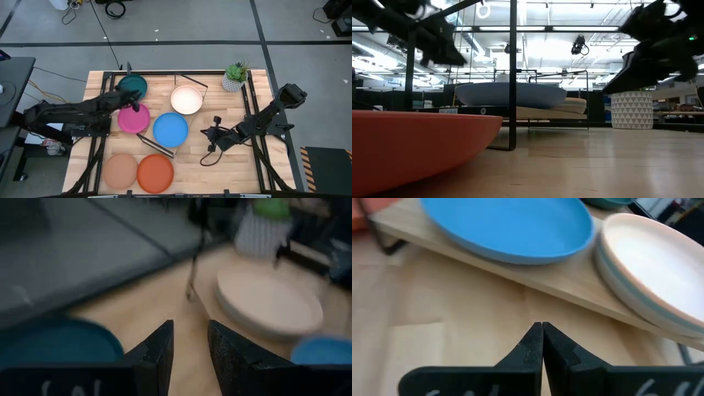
What depth does the camera see point <238, 336> at in cm? A rough figure will do. Don't use digits.
=> eight centimetres
What's the camera's distance to point <206, 378> in cm? A rough figure will do. Don't use digits.
=> twenty-seven centimetres
Need the closer of the teal plate at <55, 346> and point <325, 298> to the camera.
=> the teal plate at <55, 346>
Which has the larger distance to the camera, point <195, 309> or point <88, 313>?
=> point <195, 309>
